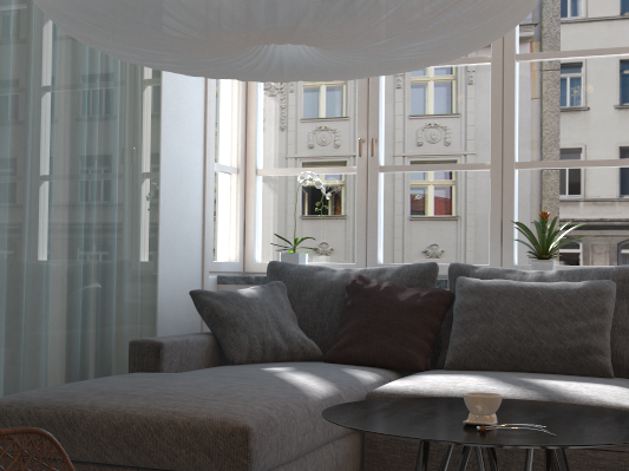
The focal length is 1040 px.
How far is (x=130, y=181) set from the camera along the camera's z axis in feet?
14.8

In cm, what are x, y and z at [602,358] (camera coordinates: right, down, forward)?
(112, 48, 411)

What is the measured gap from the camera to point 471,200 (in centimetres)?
6169

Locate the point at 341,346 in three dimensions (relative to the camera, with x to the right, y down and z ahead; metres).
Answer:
(0.11, 0.47, 4.47)

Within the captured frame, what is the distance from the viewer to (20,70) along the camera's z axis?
12.3 feet

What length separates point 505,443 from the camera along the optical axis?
2.20 meters

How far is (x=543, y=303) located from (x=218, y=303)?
136 cm

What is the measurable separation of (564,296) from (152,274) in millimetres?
1790

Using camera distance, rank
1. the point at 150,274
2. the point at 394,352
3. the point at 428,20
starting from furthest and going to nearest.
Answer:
the point at 150,274 > the point at 394,352 > the point at 428,20

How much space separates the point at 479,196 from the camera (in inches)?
2420

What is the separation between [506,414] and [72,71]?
2.30 meters

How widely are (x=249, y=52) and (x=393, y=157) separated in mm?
61201

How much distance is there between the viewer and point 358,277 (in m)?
4.68

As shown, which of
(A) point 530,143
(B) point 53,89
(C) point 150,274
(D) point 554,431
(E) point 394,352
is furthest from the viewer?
(A) point 530,143

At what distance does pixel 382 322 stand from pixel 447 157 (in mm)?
58713

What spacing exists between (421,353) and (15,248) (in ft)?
5.59

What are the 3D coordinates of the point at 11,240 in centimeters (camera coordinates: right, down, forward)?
(-109, 2, 371)

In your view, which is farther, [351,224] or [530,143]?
[351,224]

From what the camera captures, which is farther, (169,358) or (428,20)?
(169,358)

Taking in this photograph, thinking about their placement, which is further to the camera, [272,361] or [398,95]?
[398,95]

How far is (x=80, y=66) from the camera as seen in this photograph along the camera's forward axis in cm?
414

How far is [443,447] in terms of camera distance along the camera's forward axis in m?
3.67

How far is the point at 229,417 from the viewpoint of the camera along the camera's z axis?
2.94 metres
